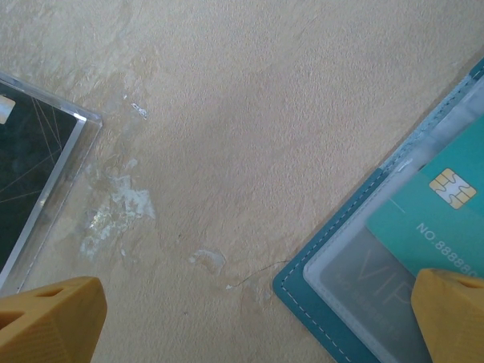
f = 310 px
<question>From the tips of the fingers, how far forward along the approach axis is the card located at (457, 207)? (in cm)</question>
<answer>Estimated 1.2 centimetres.</answer>
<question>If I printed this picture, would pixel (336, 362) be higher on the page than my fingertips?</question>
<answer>No.</answer>
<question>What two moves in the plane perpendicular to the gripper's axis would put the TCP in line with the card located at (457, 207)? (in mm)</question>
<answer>Move the gripper 61 millimetres right and 21 millimetres up.</answer>
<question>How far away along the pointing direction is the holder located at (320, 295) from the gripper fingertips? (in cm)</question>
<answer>0.7 centimetres ahead.</answer>
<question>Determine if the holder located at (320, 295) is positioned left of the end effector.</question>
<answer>No</answer>
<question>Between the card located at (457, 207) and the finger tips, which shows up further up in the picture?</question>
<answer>In the picture, the card located at (457, 207) appears further up.</answer>
